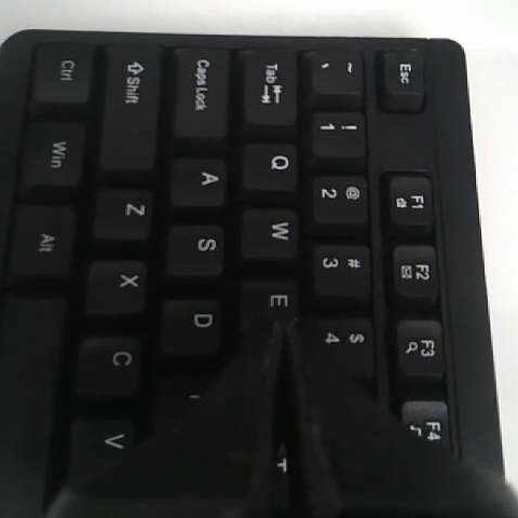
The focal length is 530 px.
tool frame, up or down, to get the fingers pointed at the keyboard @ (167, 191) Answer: Move up.
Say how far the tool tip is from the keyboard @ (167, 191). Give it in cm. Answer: It measures 5.8 cm.
